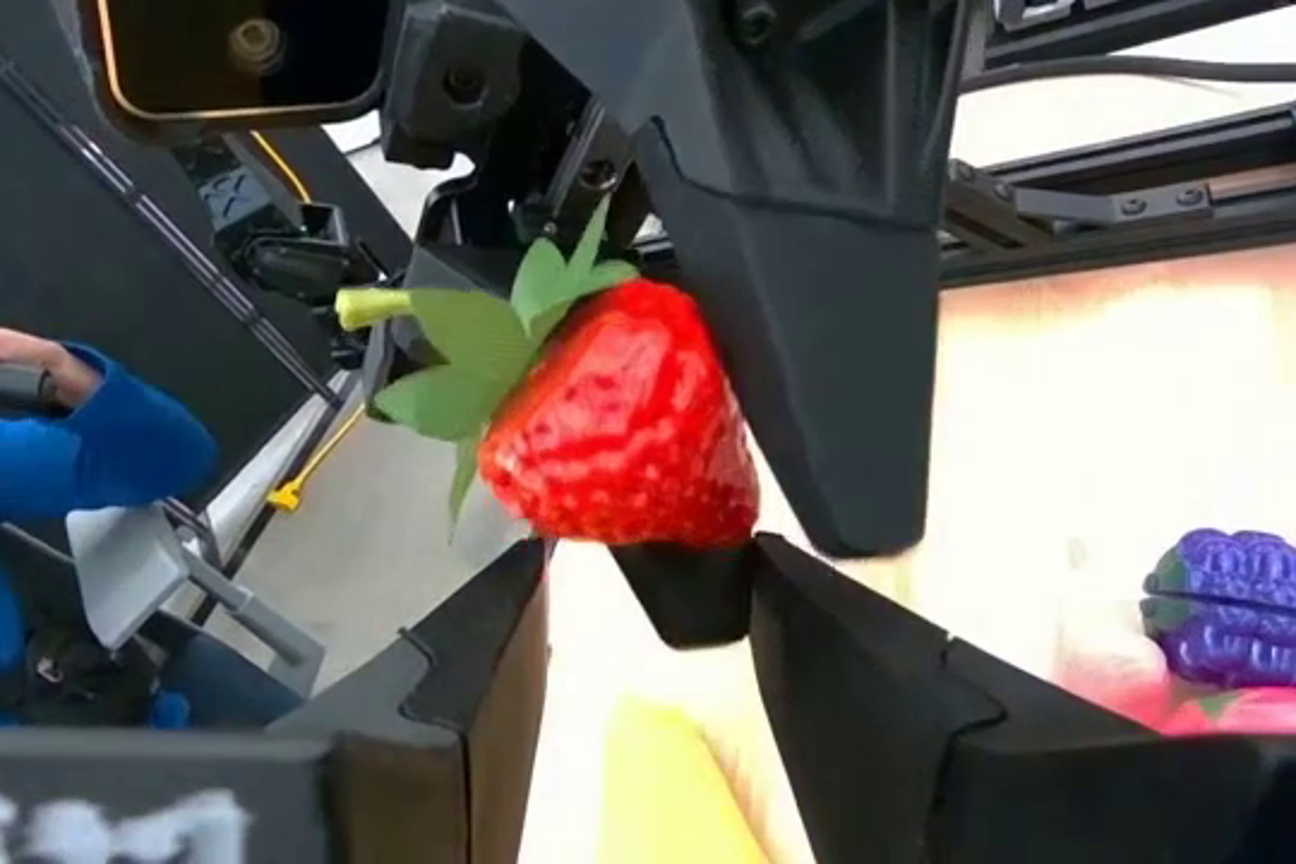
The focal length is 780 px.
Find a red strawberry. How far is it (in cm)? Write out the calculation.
Location: (610, 459)
Edge pixels: (618, 286), (618, 543)
Size in the image = 543 - 286 = 257 px
True size ≈ 2.8 cm
Depth = focal length × true size / size in the image = 780 × 2.8 / 257 = 8.5 cm
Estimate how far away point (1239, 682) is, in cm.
22.1
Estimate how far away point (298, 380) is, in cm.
233.9
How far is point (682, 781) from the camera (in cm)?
28.9
